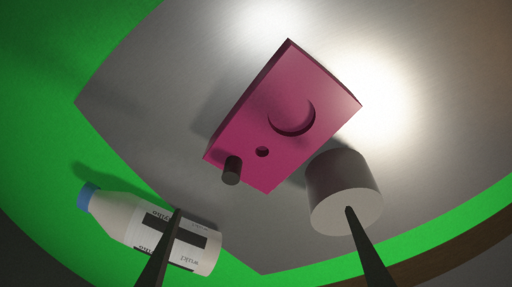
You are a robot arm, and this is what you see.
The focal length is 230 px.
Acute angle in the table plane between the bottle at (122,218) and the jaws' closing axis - 32 degrees
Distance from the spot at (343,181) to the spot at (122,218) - 18 cm
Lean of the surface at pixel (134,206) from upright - 4 degrees
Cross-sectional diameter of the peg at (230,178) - 1 cm
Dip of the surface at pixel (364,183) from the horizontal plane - 90 degrees
